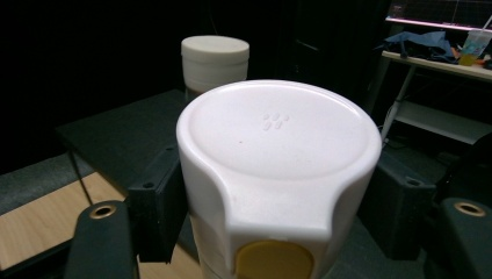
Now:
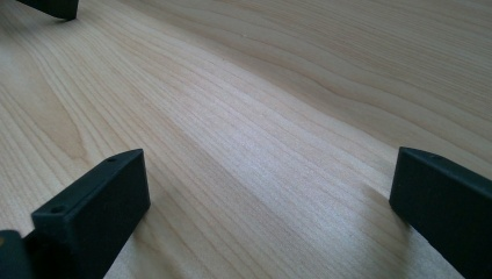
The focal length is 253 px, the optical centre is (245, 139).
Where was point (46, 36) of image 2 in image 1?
out of view
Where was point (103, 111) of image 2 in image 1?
out of view
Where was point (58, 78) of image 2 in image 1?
out of view
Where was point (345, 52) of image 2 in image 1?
out of view
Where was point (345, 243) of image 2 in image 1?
out of view
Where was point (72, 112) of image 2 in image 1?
out of view
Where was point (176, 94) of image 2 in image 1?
out of view
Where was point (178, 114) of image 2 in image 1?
out of view
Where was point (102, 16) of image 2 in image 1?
out of view
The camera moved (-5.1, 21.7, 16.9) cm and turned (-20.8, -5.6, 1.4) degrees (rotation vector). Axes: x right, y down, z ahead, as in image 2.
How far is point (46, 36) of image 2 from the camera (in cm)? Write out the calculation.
In image 1: out of view, so can't triangulate
Depth ≈ 18.8 cm
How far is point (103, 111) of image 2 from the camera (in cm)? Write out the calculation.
In image 1: out of view, so can't triangulate
Depth ≈ 14.6 cm
